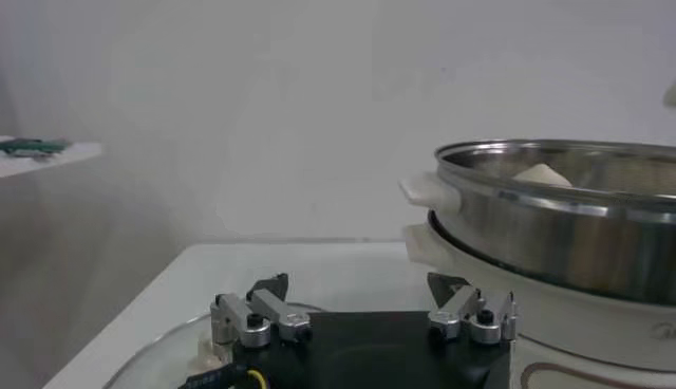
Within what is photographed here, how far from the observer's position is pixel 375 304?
488 millimetres

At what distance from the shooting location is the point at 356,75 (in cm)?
61.3

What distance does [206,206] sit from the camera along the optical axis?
68.7cm

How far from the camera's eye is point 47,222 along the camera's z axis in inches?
27.54

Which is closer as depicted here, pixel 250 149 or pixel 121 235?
pixel 250 149

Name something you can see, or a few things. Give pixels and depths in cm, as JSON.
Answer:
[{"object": "steamer", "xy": [570, 226], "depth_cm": 23.4}]

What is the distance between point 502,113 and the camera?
62.8 centimetres

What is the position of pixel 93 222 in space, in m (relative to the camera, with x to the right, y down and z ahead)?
(-0.504, 0.050, 0.699)

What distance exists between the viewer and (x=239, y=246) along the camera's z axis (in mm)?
682

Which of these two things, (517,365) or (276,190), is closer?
(517,365)

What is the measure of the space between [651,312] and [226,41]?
0.649 meters

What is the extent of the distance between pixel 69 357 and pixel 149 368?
2.002 feet

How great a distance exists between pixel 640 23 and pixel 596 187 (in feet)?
1.226

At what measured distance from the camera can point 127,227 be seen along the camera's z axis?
0.701 meters

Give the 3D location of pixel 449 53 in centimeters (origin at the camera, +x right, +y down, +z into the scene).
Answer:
(18.8, -25.1, 60.0)

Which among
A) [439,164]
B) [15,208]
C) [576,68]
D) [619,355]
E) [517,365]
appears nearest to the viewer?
[619,355]

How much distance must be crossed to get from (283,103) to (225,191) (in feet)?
0.679

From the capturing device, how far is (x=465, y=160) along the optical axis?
0.433 meters
